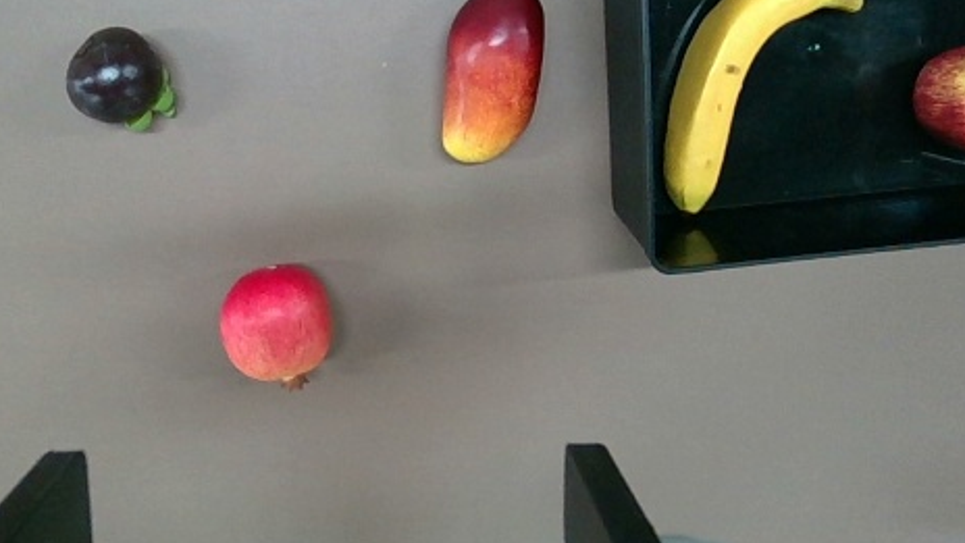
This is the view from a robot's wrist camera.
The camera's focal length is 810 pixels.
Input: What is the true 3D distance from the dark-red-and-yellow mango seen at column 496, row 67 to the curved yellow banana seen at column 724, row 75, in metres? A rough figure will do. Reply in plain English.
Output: Going straight from the dark-red-and-yellow mango seen at column 496, row 67 to the curved yellow banana seen at column 724, row 75 covers 0.16 metres.
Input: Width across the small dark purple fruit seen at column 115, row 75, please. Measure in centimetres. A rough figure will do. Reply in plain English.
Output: To grasp the small dark purple fruit seen at column 115, row 75, the gripper must open about 6 centimetres.
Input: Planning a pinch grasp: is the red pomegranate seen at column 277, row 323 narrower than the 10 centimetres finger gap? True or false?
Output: true
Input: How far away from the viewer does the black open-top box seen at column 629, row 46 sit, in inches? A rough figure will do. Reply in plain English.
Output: The black open-top box seen at column 629, row 46 is at a depth of 20 inches.
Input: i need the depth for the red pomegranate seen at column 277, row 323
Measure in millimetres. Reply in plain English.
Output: The depth of the red pomegranate seen at column 277, row 323 is 523 millimetres.
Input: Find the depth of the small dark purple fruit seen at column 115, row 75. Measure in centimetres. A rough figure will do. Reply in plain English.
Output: The estimated depth of the small dark purple fruit seen at column 115, row 75 from the camera is 50 centimetres.
